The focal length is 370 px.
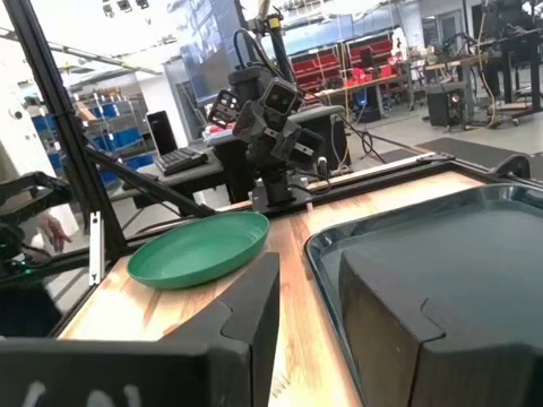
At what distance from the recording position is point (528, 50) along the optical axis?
15.441ft

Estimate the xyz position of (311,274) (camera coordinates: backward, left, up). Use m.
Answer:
(-0.527, -0.058, -0.101)

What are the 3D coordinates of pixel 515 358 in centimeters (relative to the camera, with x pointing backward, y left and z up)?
(-3.7, -2.5, -1.6)

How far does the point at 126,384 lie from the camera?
0.117ft

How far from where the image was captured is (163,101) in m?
5.03

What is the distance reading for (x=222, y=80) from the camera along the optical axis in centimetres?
138.9

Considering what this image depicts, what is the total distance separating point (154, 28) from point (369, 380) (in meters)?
5.27

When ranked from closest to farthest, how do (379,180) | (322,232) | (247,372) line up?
(247,372), (322,232), (379,180)

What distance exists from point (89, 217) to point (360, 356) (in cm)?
83.0

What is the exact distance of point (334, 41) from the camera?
508.2 cm

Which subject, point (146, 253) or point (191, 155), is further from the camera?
point (191, 155)

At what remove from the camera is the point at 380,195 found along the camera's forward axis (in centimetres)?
80.1

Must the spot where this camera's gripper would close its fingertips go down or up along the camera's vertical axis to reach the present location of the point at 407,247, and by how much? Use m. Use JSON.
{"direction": "down", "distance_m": 0.044}

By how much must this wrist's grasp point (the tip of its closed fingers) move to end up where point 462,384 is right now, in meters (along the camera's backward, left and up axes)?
(0.063, -0.013, -0.003)

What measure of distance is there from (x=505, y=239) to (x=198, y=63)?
139.4cm

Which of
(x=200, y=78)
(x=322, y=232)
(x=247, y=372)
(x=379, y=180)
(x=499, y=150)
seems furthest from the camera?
(x=499, y=150)

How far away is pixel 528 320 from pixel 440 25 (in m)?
5.74

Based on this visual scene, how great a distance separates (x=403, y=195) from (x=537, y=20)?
5.47 m

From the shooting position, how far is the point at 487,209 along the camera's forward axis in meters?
0.58

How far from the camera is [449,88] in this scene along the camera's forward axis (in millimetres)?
4961

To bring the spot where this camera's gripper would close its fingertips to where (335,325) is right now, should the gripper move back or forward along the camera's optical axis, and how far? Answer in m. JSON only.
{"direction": "forward", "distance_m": 0.290}

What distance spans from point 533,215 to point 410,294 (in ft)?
1.87

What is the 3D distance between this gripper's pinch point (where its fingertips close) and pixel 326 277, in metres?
0.41

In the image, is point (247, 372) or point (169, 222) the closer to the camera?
point (247, 372)

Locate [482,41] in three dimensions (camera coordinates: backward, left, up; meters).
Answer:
(-4.816, -2.782, 2.143)

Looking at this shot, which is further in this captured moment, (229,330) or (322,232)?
(322,232)

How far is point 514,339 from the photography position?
0.32 m
